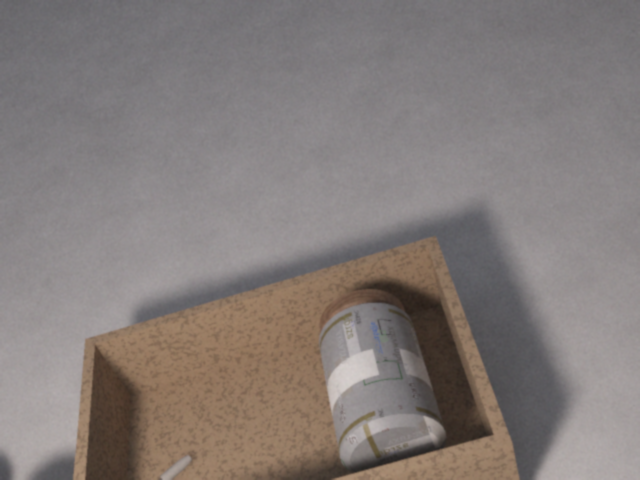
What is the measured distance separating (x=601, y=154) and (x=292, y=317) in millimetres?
340

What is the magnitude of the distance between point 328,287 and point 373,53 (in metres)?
0.443

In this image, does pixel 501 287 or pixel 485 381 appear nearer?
pixel 485 381

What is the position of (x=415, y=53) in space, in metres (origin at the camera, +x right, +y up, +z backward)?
(0.114, 0.222, -1.023)

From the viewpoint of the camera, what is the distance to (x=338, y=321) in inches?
25.59

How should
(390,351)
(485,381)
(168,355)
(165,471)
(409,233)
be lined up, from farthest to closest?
(409,233) → (168,355) → (165,471) → (390,351) → (485,381)

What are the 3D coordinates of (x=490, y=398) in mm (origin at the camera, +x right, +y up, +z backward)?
(113, -105, -567)

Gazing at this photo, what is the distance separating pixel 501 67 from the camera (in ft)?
3.141

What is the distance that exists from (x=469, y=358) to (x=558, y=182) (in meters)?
0.277

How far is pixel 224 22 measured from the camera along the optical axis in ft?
3.954

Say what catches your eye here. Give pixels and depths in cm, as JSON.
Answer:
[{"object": "jar", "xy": [377, 382], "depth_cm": 59.6}]

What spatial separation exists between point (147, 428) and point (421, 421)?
0.257 meters

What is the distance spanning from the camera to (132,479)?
685 mm

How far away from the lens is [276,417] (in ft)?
2.270

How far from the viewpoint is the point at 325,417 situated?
680 mm

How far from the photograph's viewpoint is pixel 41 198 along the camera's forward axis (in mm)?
1010

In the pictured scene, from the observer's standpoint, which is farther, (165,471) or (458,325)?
(165,471)

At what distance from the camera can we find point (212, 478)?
2.186ft
